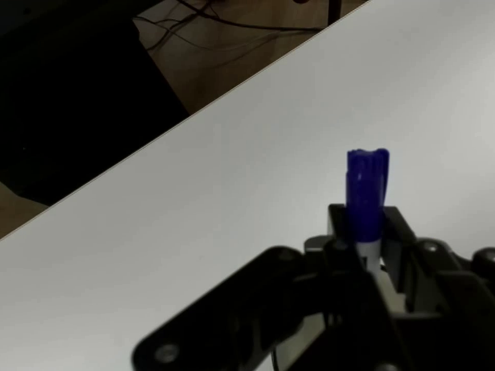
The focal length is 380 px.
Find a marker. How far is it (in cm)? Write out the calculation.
Pixel: (367, 161)
Edges: (346, 209), (382, 211)
Span in pixels = √((382 - 346)² + (211 - 209)²) = 36 px
True span ≈ 1.5 cm
Distance from the camera = focal length · true span / span in pixels = 380 · 1.5 / 36 = 15.8 cm
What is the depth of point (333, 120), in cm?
35.0
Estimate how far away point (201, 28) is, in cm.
119.6
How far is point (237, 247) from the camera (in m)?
0.319
